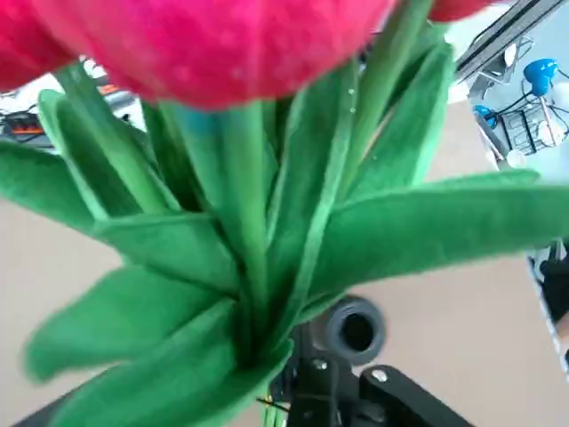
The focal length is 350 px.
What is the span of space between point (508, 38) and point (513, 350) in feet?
2.016

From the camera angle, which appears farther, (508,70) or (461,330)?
(508,70)

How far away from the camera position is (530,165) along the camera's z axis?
5.434ft

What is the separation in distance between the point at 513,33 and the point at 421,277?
48.7 cm

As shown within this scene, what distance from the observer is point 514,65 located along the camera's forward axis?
1546 mm

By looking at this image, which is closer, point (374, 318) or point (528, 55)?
point (374, 318)

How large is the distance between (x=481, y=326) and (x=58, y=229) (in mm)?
834

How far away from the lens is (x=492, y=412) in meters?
0.673

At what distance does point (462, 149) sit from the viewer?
2.488ft

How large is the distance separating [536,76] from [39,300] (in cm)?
172.4

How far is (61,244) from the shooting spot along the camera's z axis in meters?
0.604

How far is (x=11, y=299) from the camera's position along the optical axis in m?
0.577

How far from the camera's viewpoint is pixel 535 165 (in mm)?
1662

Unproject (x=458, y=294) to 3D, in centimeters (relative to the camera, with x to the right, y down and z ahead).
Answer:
(35.1, 15.9, 70.1)

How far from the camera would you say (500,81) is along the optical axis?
152.4 cm

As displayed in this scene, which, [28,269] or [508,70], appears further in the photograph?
[508,70]

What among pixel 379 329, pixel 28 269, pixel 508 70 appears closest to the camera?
pixel 379 329

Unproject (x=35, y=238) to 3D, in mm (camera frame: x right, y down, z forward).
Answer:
(-442, 38, 598)

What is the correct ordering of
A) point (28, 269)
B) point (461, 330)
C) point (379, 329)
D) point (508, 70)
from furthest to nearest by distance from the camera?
point (508, 70)
point (461, 330)
point (28, 269)
point (379, 329)

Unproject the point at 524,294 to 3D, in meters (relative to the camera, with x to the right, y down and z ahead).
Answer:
(0.505, 0.163, 0.723)

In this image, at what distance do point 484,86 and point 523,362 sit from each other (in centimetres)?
138.3

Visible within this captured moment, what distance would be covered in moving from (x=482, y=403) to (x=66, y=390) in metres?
0.767

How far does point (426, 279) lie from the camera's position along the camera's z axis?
0.697m
